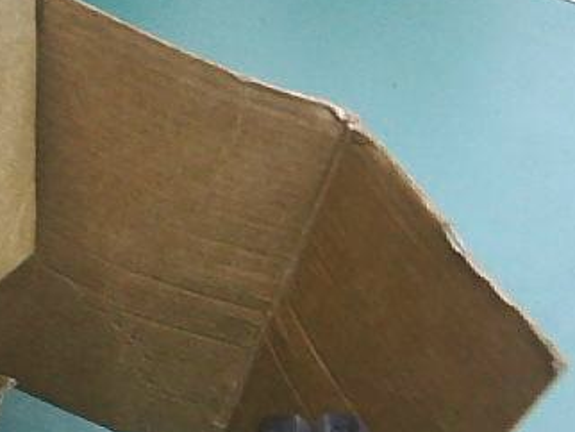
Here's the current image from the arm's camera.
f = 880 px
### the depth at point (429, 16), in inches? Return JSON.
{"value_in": 23.6}

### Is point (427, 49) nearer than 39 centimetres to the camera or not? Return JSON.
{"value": false}

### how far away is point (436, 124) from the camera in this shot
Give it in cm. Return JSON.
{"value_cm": 55.1}

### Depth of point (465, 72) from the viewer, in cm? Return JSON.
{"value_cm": 57.8}

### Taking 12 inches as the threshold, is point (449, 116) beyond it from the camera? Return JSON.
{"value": true}

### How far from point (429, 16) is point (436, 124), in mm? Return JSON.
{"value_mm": 91}

